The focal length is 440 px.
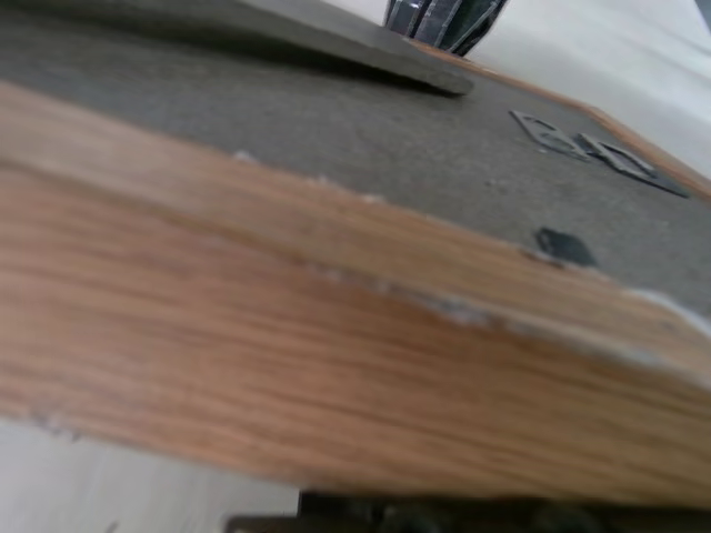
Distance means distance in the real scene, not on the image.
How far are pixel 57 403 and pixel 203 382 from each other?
0.024 metres

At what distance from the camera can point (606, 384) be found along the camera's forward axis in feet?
0.185

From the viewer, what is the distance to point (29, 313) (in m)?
0.056

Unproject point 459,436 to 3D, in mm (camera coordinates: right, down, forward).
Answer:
(15, 24, 63)

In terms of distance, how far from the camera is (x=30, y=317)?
0.056m

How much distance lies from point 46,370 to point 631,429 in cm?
8.3

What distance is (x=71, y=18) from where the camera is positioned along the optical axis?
3.48 inches

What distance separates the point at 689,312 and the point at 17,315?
0.098 meters

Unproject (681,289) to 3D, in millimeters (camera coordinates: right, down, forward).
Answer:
(59, 4, 78)

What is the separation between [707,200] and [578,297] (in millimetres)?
90

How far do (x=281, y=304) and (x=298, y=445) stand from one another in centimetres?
2.5

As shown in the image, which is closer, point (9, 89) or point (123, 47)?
point (9, 89)

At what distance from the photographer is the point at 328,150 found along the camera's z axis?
3.05 inches

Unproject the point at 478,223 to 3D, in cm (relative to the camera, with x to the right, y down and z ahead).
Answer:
(2.0, -0.7, 7.1)

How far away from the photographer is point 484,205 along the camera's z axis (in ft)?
0.257

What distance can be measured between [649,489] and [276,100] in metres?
0.094

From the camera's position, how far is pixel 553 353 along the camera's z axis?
0.176ft

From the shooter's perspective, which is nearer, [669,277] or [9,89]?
[9,89]

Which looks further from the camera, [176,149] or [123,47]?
[123,47]

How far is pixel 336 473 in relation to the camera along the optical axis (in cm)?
6.7

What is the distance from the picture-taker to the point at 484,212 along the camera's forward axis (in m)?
0.076
